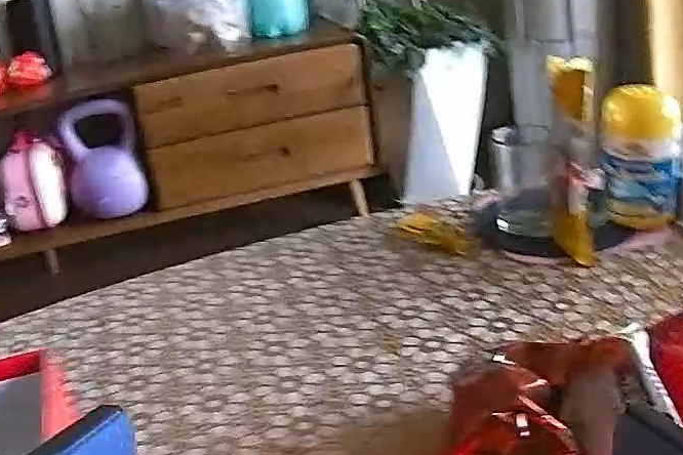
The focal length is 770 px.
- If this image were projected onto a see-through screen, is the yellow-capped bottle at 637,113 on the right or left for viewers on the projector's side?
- Right.
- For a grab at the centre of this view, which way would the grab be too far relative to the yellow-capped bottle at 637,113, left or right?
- Left.
